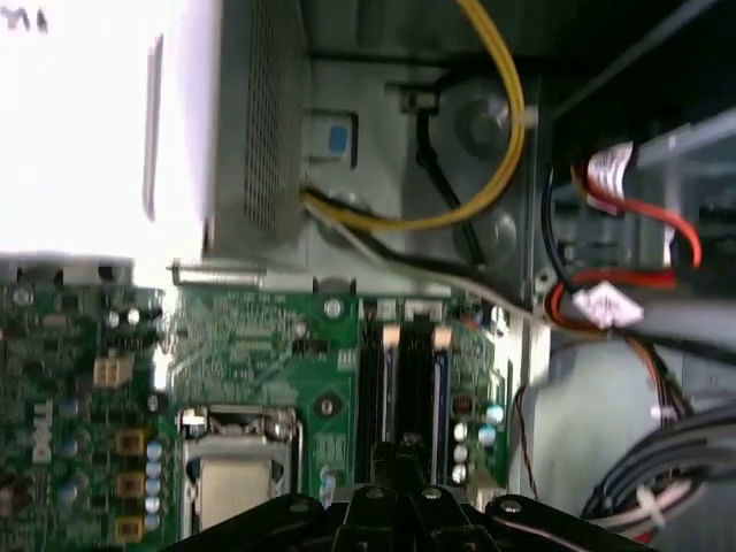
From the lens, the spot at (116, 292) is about 0.20 meters away.
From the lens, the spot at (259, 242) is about 0.09 meters away.
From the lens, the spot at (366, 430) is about 0.20 meters away.
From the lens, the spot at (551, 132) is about 0.21 meters away.
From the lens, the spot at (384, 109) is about 0.21 meters away.
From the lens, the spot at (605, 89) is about 0.17 meters away.
